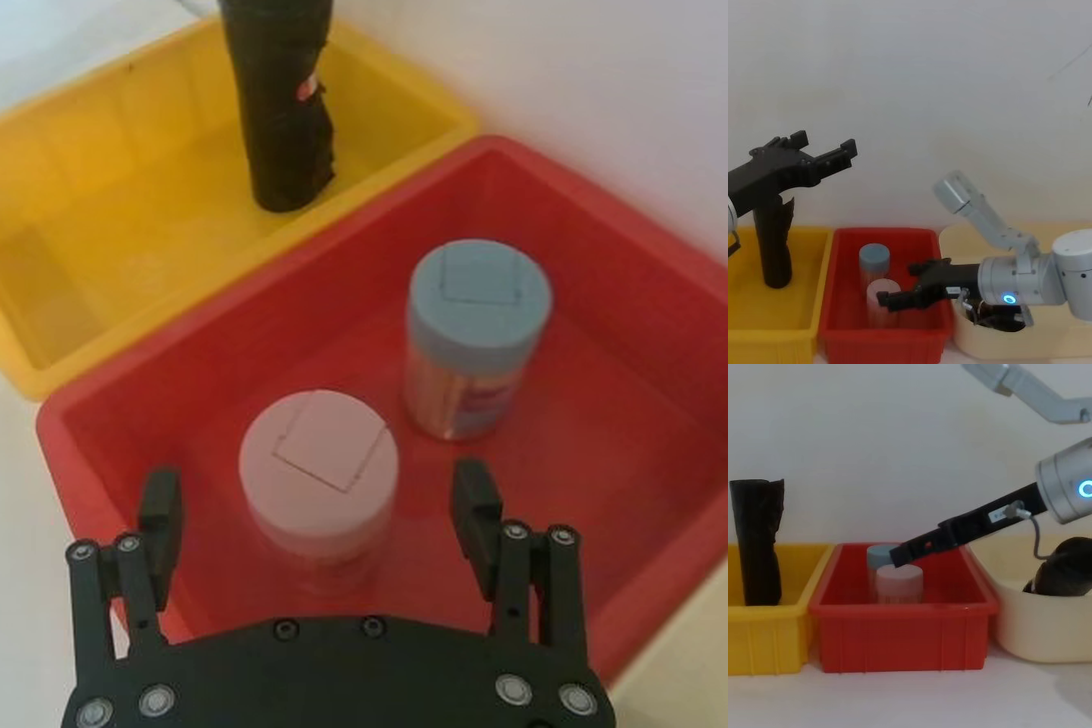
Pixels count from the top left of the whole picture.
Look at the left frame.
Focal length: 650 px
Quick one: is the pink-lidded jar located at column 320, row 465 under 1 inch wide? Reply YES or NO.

NO

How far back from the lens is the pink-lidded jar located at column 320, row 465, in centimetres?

It's roughly 20.0 centimetres from the lens.

